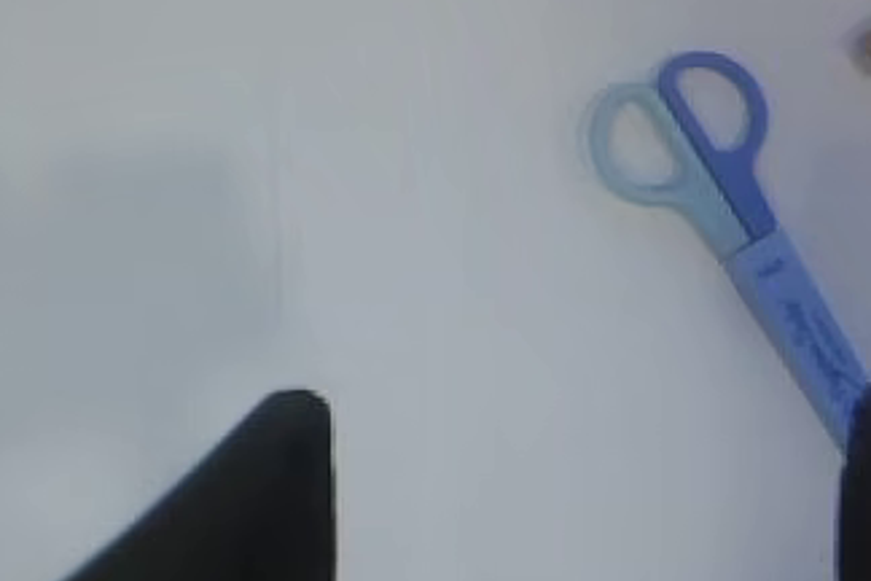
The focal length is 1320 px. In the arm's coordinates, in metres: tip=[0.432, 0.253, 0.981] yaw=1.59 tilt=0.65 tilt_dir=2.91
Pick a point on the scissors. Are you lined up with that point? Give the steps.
Scissors: pixel (711, 189)
Going straight down, the gripper lands at: (412, 478)
Gap right in the picture ≈ 0.077 m
Gap up in the picture ≈ 0.076 m
Picture right, in the arm's axes = (cos(yaw), sin(yaw)) = (cos(1.59), sin(1.59)) = (-0.019, 1.000)
Picture up, in the arm's axes = (-sin(yaw), cos(yaw)) = (-1.000, -0.019)
Move = gap right * picture right + gap up * picture up = 0.077 * (-0.019, 1.000) + 0.076 * (-1.000, -0.019) = (-0.077, 0.076) m
Goal = tip + move = (0.432, 0.253) + (-0.077, 0.076) = (0.355, 0.329) m
Distance to move = sqrt((-0.077)^2 + 0.076^2) = 0.108 m
Lined up (within 0.02 m)? 0.108 >= 0.02, so no
